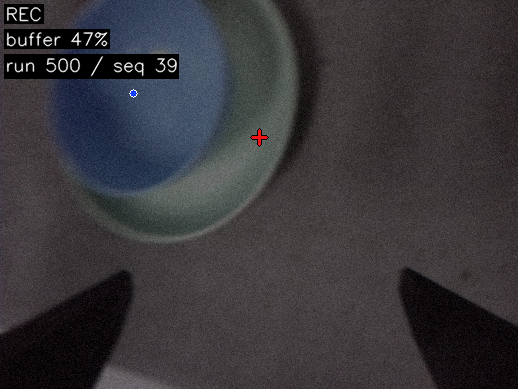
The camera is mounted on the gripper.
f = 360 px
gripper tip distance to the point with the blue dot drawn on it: 234 millimeters
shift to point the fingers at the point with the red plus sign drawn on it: 5 millimeters to the left, then 15 millimeters up
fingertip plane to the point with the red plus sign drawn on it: 156 millimeters
